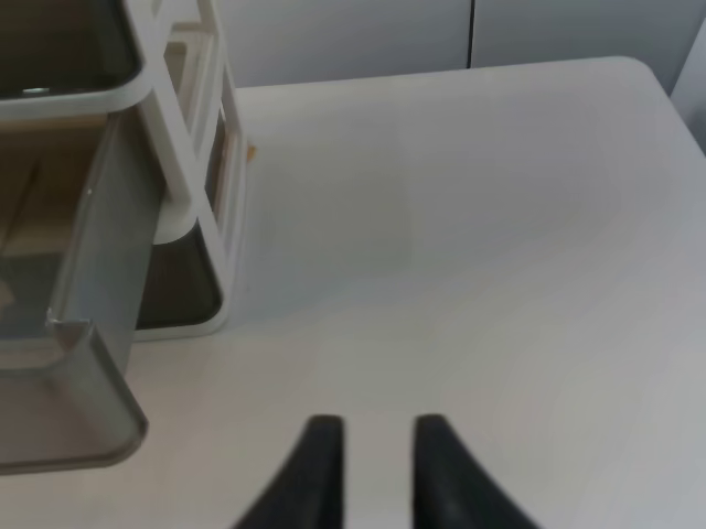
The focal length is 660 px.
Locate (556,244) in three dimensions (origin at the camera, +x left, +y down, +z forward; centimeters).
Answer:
(-15.3, -1.9, 49.6)

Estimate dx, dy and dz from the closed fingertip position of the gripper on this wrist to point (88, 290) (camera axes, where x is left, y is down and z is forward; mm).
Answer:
(114, -22, 159)

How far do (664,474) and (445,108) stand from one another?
373 mm

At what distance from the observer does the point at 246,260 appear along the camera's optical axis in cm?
51.2

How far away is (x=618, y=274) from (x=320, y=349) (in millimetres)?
216

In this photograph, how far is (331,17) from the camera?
2.240ft

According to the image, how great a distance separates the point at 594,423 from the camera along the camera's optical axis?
396 millimetres

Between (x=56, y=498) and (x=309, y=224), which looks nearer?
(x=56, y=498)

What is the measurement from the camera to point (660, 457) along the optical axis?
37.9 cm

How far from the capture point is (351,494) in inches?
14.97

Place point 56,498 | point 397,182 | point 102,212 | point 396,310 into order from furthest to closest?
1. point 397,182
2. point 396,310
3. point 56,498
4. point 102,212

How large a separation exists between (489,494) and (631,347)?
378mm

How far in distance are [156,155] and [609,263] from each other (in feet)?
1.042

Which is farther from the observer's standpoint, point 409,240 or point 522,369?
point 409,240

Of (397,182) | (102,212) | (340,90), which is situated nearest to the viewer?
(102,212)

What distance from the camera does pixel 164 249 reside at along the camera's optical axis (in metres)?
0.397

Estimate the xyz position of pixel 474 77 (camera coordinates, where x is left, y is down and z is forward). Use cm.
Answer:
(-12.1, -18.7, 65.0)

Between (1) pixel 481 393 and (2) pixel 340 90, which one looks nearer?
(1) pixel 481 393

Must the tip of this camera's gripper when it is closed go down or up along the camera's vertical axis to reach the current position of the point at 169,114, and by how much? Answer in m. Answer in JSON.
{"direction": "up", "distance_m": 0.111}

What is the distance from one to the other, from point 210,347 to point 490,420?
0.632ft

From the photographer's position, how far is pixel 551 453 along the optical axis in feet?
1.268

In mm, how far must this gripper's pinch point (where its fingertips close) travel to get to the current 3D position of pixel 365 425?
296

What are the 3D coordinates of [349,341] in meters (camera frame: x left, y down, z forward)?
(0.001, 0.049, 0.452)

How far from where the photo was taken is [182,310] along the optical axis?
44.2 centimetres

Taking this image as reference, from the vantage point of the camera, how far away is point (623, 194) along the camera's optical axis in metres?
0.525

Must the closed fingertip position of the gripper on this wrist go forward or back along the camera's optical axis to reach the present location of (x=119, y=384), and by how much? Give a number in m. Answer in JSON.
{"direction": "forward", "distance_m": 0.165}

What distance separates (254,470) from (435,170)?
0.294m
